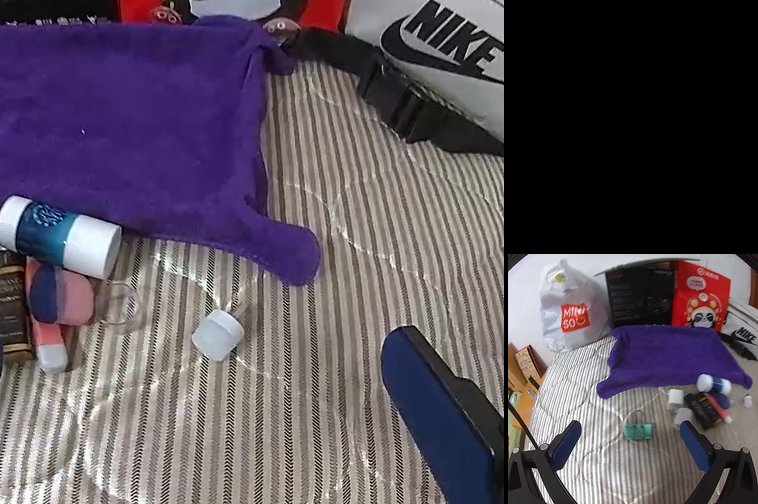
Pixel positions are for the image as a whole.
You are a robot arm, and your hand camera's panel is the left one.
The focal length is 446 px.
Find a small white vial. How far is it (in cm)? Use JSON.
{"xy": [217, 333], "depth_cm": 23.7}
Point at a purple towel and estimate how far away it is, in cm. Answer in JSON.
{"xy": [81, 120], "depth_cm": 36.7}
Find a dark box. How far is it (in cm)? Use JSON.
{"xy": [7, 303], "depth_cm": 26.0}
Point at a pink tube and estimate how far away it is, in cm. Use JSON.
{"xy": [48, 345], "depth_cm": 23.7}
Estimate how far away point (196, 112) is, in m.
0.366
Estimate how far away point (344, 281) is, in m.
0.271
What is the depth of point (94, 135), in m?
0.354
